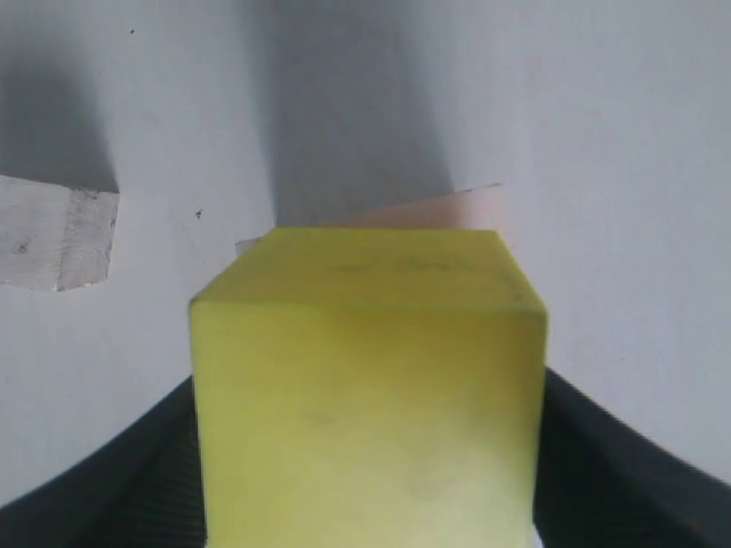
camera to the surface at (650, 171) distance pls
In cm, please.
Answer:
approx. 24.3 cm
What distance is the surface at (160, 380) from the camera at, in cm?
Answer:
approx. 24.7 cm
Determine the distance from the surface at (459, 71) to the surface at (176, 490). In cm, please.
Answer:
approx. 19.7 cm
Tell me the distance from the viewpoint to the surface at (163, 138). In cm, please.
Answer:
approx. 24.1 cm
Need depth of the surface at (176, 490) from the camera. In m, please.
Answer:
approx. 0.102 m
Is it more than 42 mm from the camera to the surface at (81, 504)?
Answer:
yes
